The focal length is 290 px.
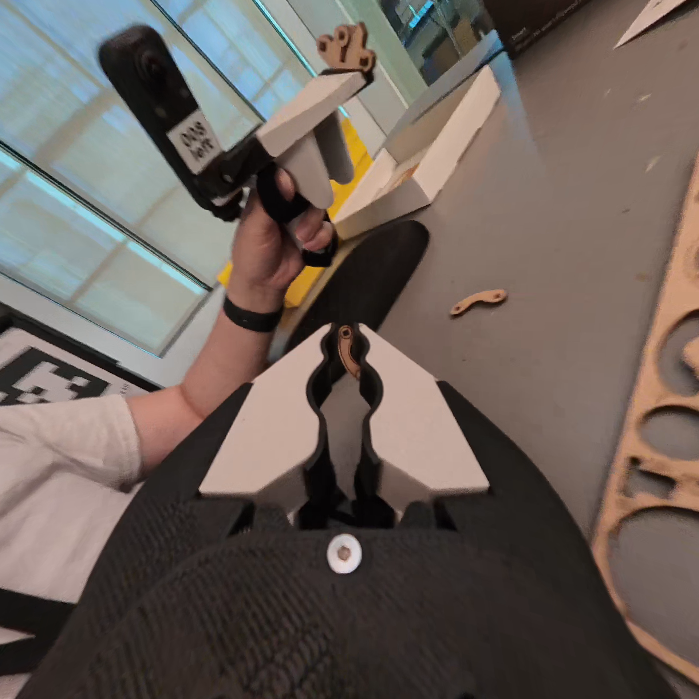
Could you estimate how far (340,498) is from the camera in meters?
0.16

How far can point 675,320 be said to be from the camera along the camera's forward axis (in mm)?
95

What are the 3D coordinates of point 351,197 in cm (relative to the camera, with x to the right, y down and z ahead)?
(0.2, -23.1, 44.7)

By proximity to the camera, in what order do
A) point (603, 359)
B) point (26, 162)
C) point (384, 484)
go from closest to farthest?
point (384, 484) < point (603, 359) < point (26, 162)

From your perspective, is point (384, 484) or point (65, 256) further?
point (65, 256)

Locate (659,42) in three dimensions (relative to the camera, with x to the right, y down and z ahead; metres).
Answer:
(0.194, -0.192, 0.183)

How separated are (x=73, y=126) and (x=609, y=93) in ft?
10.46

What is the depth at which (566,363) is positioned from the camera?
0.381ft

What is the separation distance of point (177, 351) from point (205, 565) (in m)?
2.82

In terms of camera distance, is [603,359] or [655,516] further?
[603,359]

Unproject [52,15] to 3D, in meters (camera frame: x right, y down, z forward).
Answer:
(-2.004, -2.252, 1.979)

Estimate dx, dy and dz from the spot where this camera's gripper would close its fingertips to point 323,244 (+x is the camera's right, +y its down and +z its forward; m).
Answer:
(-0.022, -0.079, 0.104)

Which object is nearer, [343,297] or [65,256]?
[343,297]

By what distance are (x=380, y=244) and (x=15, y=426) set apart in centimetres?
39.8

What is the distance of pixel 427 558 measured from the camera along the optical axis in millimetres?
49

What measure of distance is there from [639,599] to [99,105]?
334.7 cm

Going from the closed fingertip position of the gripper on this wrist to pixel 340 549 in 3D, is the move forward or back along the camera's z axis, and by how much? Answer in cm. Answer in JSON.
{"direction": "back", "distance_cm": 10.1}

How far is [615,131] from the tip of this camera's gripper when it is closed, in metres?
0.19

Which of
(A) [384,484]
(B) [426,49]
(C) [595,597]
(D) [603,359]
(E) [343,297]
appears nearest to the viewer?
(C) [595,597]

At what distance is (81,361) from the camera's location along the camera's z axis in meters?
0.63

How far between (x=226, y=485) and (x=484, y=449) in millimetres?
61

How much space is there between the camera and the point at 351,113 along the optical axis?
2.97 m

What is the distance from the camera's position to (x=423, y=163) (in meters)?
0.28

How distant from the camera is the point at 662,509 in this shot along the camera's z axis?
3.04 inches

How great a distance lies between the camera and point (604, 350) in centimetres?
10.8

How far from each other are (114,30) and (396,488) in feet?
11.69

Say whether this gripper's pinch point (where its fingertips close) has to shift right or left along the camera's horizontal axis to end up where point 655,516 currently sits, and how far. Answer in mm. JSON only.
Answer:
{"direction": "right", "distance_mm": 82}
